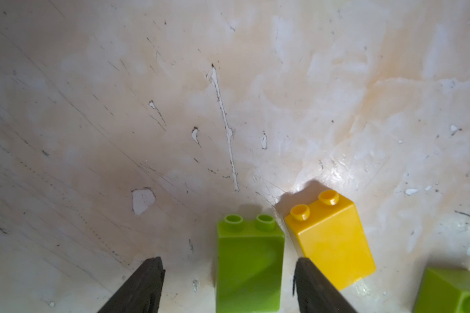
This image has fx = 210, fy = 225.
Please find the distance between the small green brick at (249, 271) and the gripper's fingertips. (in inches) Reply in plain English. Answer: The fingertips are 0.5 inches from the small green brick at (249, 271).
